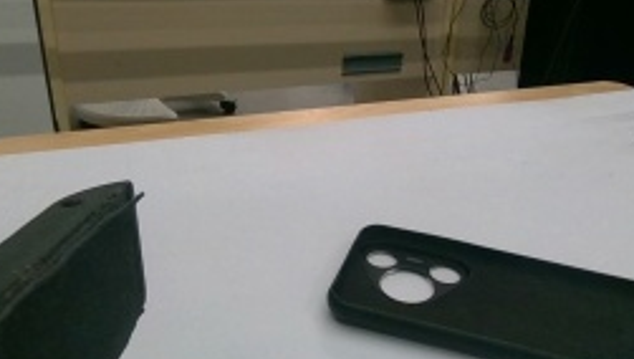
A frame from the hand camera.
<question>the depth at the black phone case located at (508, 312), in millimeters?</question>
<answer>270 millimeters</answer>
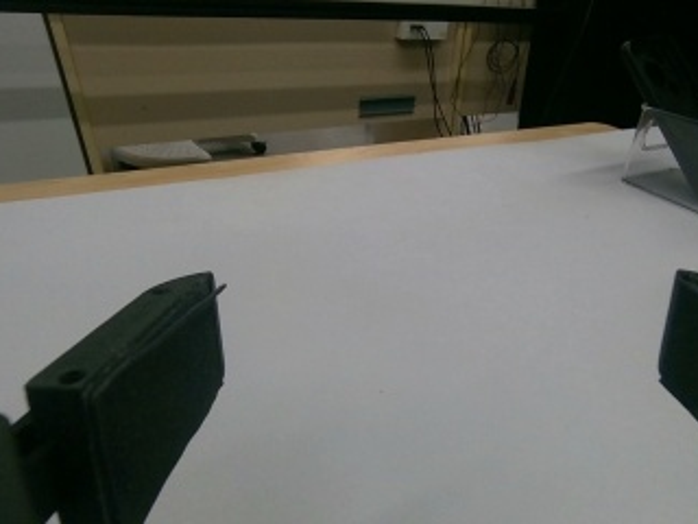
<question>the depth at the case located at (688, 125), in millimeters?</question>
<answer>376 millimeters</answer>
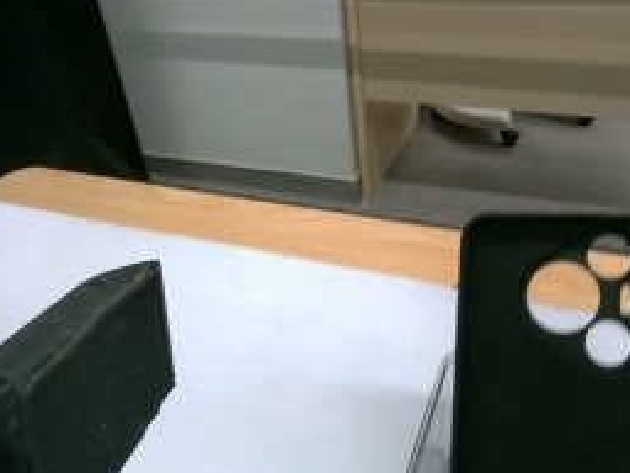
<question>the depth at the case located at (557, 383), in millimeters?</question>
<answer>200 millimeters</answer>
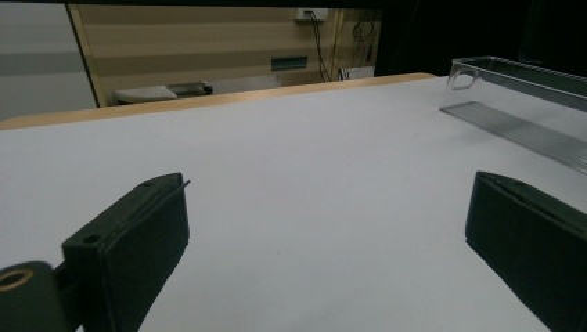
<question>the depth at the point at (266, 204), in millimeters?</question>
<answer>247 millimeters</answer>
